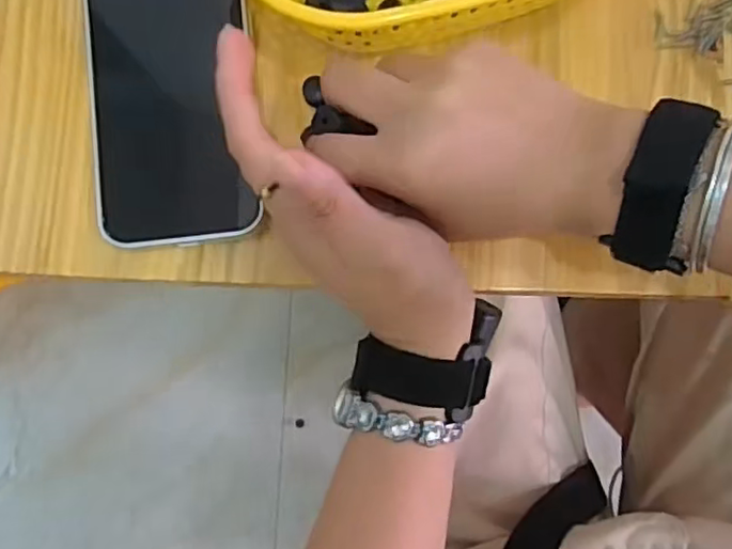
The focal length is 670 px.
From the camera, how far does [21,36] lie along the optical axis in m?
0.36

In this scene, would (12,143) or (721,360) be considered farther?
(721,360)

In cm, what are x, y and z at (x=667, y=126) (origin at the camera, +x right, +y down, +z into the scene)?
(11.0, -5.3, 23.7)

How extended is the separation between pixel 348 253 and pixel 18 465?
1.03 meters

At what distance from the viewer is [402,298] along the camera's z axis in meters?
0.26

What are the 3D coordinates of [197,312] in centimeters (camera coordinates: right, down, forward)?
(-26.0, 6.1, 105.6)

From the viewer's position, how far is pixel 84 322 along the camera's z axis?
42.73 inches

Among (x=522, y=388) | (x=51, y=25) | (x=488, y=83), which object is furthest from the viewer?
(x=522, y=388)

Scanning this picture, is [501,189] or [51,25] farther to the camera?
[51,25]

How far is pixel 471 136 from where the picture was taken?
0.25 meters

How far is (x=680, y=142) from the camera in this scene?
9.19 inches

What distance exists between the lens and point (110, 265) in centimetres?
33.9

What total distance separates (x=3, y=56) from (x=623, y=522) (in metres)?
0.43

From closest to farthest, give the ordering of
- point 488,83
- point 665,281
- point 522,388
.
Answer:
1. point 488,83
2. point 665,281
3. point 522,388

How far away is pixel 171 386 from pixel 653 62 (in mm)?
899

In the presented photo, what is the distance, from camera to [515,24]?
1.132ft

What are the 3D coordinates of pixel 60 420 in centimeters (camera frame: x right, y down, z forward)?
(-48.0, 23.3, 107.8)

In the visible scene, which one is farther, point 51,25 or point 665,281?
point 51,25

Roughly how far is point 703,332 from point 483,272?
0.845 ft

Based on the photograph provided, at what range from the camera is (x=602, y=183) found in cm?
24.8

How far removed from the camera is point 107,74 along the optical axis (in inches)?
14.36

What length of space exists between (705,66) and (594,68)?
0.06m

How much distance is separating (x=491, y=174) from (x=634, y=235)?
5.9 cm
